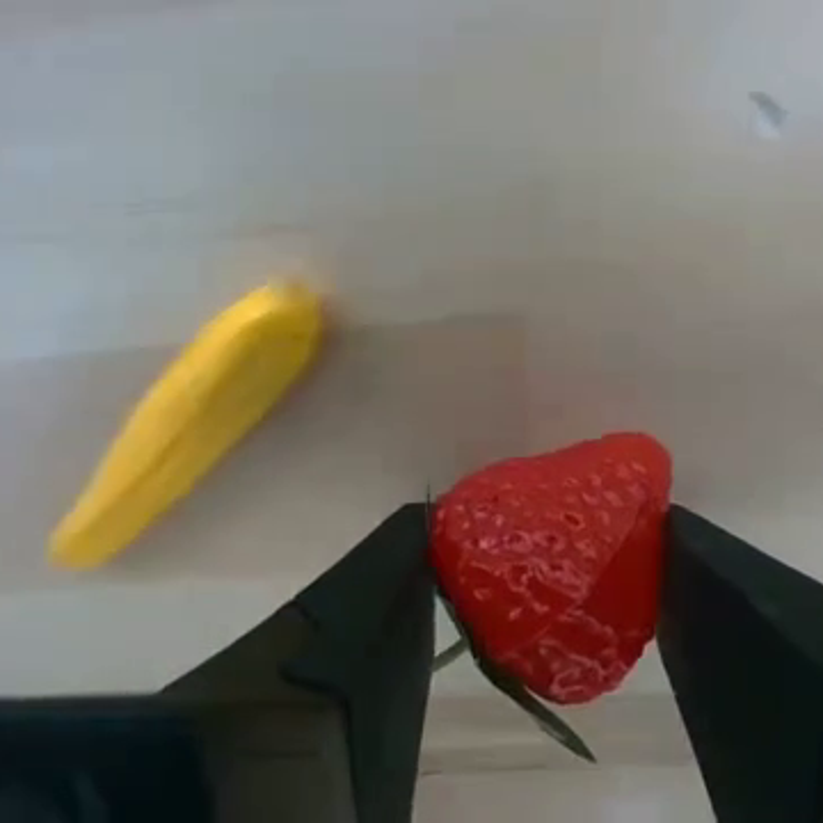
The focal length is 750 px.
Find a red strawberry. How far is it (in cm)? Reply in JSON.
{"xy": [549, 524], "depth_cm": 9.5}
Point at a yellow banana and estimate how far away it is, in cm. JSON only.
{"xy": [234, 369], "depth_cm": 10.4}
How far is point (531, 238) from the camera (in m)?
0.102
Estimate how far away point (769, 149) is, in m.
0.095
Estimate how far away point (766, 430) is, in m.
0.112
